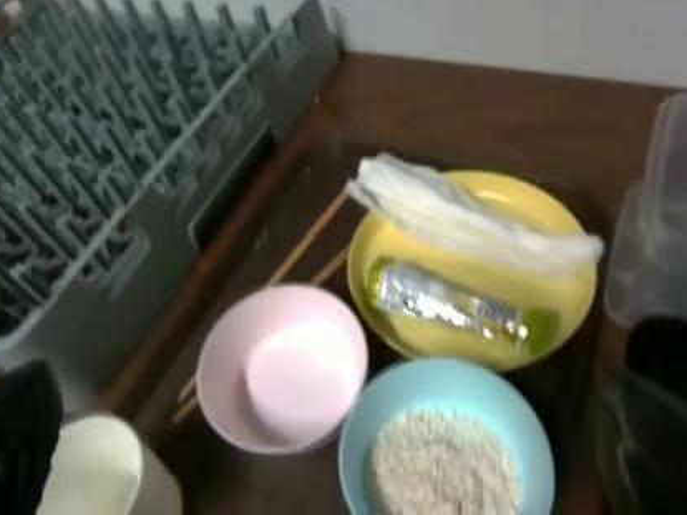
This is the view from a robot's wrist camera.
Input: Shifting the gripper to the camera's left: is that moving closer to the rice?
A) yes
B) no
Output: B
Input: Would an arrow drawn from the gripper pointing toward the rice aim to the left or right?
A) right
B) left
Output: A
